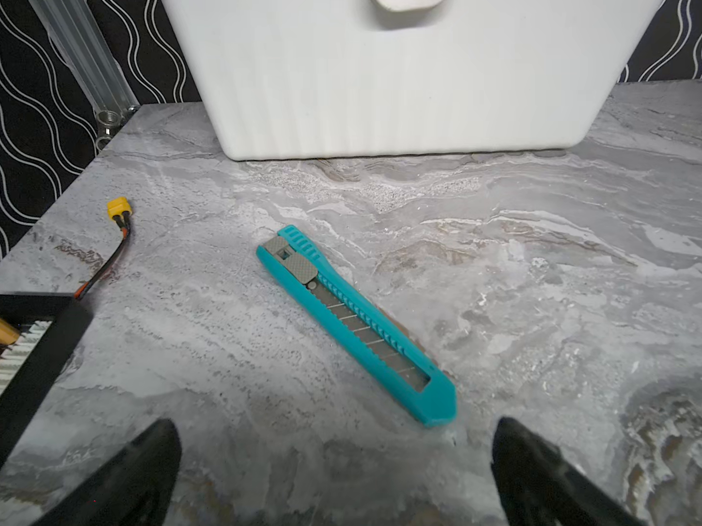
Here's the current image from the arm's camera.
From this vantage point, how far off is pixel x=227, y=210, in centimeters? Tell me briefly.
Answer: Relative to the camera, pixel x=227, y=210 sits at a depth of 25.8 cm.
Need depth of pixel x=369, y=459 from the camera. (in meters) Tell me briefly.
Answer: Seen from the camera, pixel x=369, y=459 lies at a depth of 0.146 m.
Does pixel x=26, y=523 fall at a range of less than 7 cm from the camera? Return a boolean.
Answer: false
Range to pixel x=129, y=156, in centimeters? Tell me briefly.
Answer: The depth of pixel x=129, y=156 is 31.5 cm.
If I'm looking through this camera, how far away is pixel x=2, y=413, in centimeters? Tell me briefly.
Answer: From where the picture was taken, pixel x=2, y=413 is about 14.7 cm away.
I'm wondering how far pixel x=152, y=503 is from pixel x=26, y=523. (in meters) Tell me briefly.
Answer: The 3D distance between pixel x=26, y=523 and pixel x=152, y=503 comes to 0.108 m.
